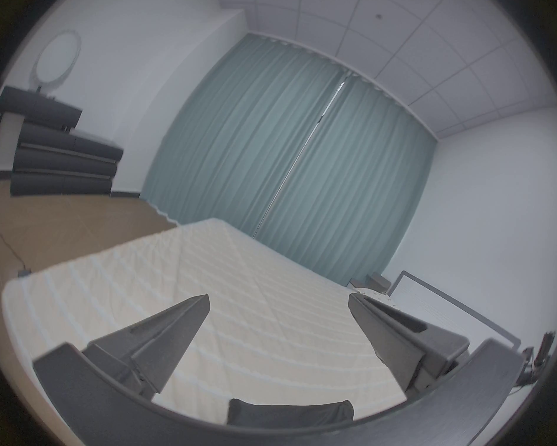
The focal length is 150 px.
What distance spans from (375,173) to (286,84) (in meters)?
1.524

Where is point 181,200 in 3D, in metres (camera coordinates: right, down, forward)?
(-1.167, -0.273, 1.634)

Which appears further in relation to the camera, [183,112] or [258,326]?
[183,112]

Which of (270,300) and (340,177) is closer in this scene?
(270,300)

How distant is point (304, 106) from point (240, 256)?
1753 millimetres

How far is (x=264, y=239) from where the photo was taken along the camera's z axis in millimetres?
1681

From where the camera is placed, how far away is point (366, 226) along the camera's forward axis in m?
1.662

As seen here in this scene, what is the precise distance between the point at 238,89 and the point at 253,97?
0.772 ft

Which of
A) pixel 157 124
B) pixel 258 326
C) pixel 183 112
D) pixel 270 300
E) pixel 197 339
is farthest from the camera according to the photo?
pixel 183 112

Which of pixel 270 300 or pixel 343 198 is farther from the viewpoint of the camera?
pixel 343 198

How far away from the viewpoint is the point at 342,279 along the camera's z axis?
5.720ft

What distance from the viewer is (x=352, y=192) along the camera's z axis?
5.308 ft

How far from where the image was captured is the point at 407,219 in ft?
5.392

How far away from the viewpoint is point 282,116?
4.971 feet

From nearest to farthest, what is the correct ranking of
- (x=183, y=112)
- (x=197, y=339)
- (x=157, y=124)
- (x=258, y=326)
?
(x=197, y=339) < (x=258, y=326) < (x=157, y=124) < (x=183, y=112)

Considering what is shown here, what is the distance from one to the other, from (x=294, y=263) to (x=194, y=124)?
1.963m

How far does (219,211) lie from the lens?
1.650 meters

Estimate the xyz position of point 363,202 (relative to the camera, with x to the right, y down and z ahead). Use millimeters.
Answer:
(981, -240, 1628)

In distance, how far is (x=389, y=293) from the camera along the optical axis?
143.5cm

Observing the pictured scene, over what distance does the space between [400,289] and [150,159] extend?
3.333 m

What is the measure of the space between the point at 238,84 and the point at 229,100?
0.262m

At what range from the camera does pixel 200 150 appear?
61.26 inches

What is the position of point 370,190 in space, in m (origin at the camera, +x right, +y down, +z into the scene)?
(1.081, -0.374, 1.613)
